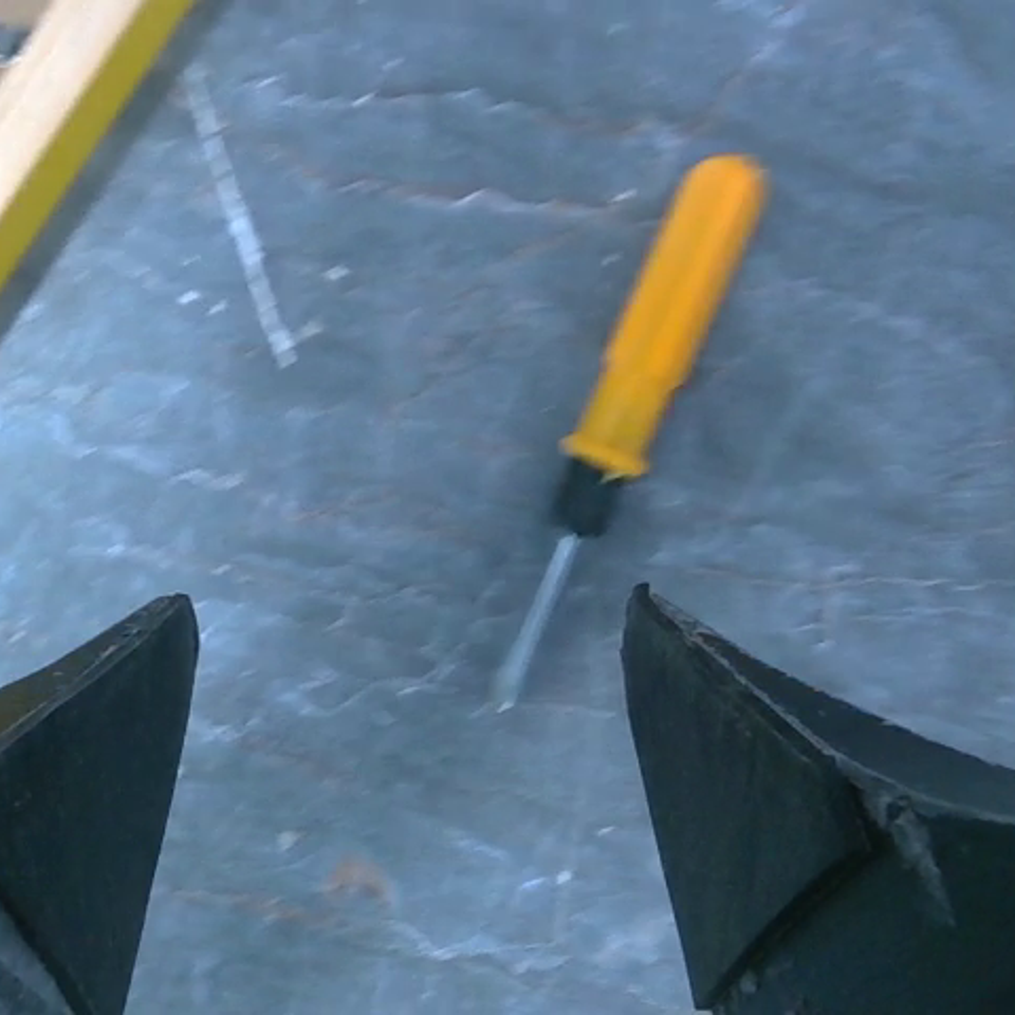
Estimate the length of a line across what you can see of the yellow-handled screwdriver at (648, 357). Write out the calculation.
Actual size ≈ 13.9 cm
Edge pixels: (493, 699), (741, 155)
Size in the image = √((741 − 493)² + (699 − 155)²) = 598 px
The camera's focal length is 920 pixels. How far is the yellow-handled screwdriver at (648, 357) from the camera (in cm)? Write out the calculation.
Depth = focal length × actual size ÷ size in the image = 920 × 13.9 ÷ 598 = 21.4 cm
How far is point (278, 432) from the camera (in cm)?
22.0
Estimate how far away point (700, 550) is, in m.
0.226
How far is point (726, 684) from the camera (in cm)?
10.2
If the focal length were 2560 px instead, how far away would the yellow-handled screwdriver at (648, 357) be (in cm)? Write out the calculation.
Depth = focal length × actual size ÷ size in the image = 2560 × 13.9 ÷ 598 = 59.5 cm
